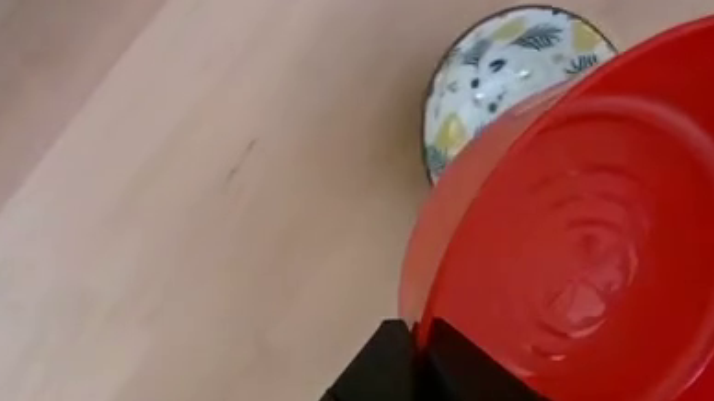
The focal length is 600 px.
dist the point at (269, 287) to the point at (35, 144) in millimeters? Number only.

131

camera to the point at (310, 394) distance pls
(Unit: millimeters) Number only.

322

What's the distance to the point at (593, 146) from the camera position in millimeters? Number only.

142

